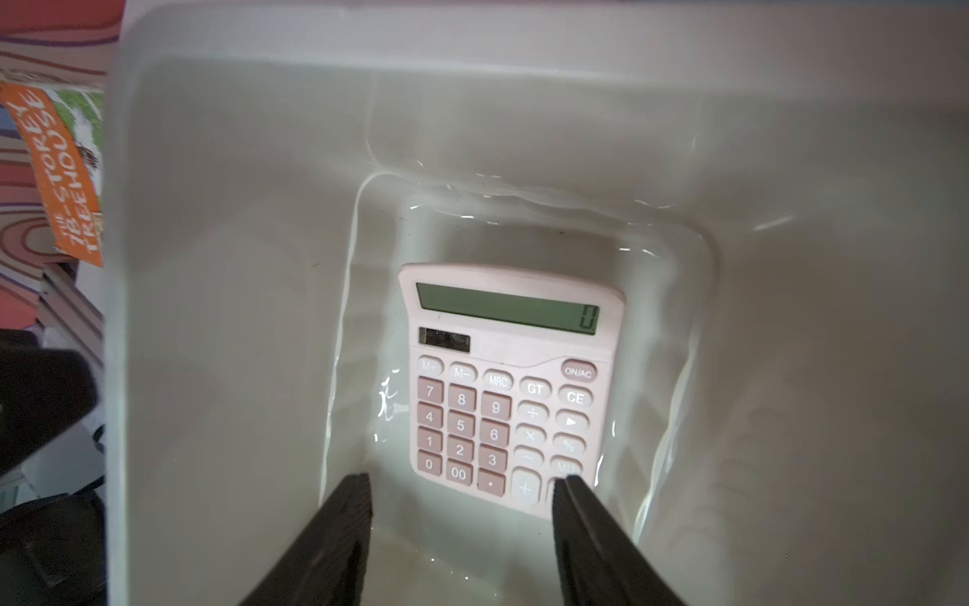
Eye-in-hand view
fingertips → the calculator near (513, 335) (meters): 0.096
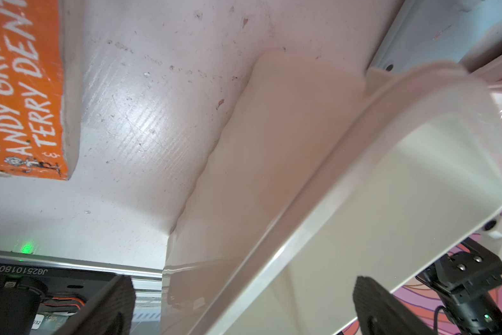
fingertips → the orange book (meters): 0.141
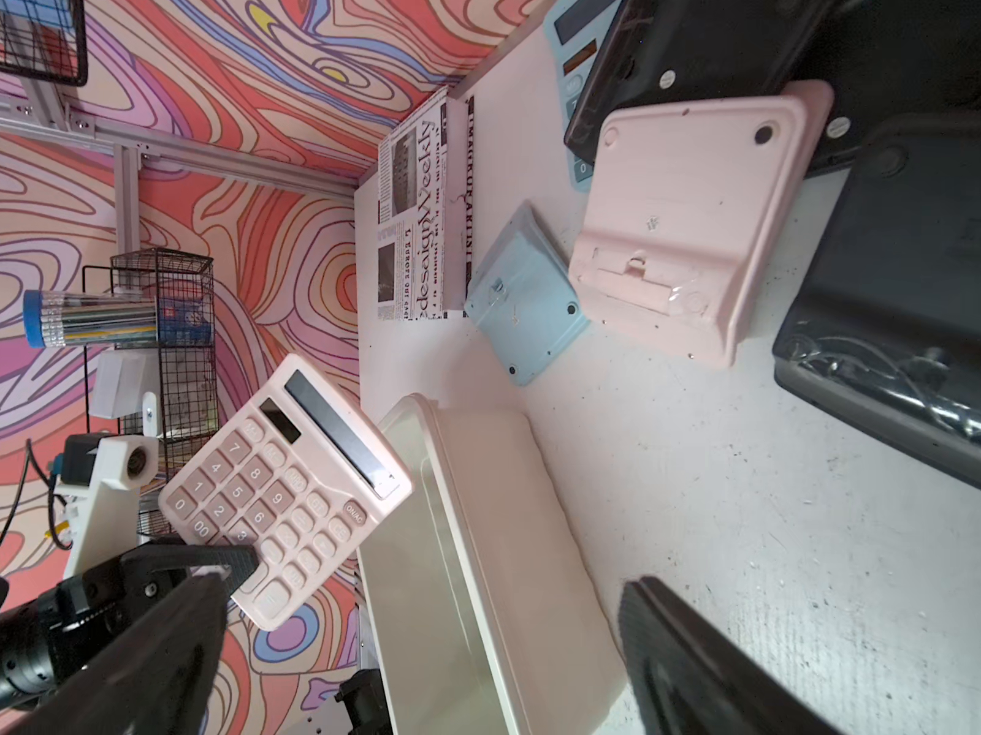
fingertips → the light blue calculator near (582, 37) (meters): 0.419
